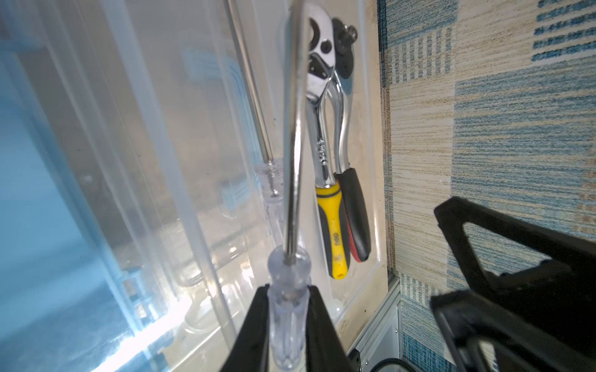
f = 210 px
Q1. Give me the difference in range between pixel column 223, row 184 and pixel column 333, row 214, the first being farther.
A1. About 8.2 centimeters

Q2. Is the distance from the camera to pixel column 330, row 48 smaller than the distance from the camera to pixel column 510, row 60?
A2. Yes

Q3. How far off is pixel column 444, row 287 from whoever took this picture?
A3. About 46.4 centimeters

